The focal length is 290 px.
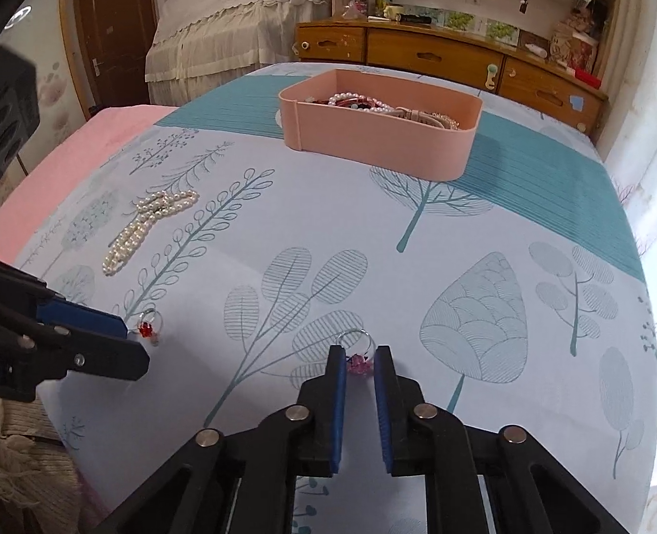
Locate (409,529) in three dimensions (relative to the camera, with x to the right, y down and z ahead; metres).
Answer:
(0.030, 0.104, 0.077)

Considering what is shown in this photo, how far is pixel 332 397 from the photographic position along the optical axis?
84 millimetres

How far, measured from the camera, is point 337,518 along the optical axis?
0.084 m

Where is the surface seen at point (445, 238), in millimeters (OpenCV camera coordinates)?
(73, -19, 171)

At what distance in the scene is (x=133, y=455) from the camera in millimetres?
100

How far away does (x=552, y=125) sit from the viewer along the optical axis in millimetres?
320

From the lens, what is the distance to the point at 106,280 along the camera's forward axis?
174mm

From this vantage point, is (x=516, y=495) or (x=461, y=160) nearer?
(x=516, y=495)

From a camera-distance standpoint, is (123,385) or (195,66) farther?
(195,66)

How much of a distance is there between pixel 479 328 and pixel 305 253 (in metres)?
0.106

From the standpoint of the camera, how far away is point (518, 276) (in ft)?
0.491

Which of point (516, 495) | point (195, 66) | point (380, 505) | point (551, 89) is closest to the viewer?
point (516, 495)

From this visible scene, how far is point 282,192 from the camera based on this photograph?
21.1 cm

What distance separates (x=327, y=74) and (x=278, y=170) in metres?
0.153

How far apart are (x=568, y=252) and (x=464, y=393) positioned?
14.1cm

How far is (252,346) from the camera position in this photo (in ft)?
0.448

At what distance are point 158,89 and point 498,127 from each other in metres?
2.340
